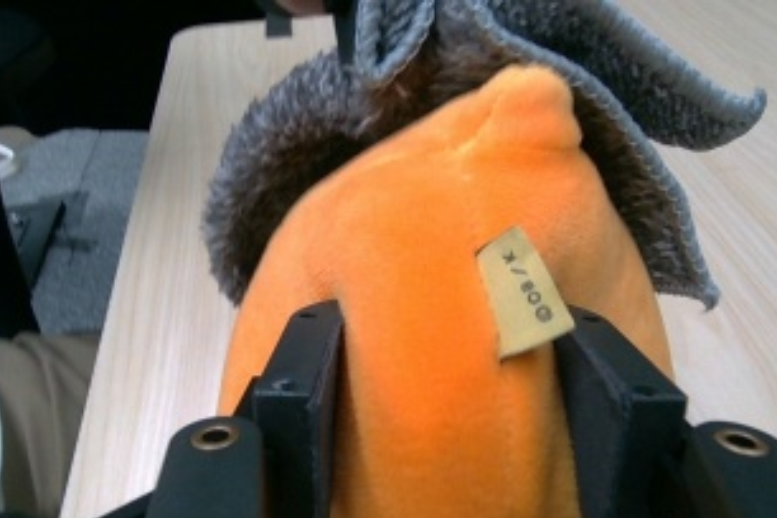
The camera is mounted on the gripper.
### Give a pixel on the small tan label, and its distance along the optical axis in metres.
column 524, row 295, 0.09m

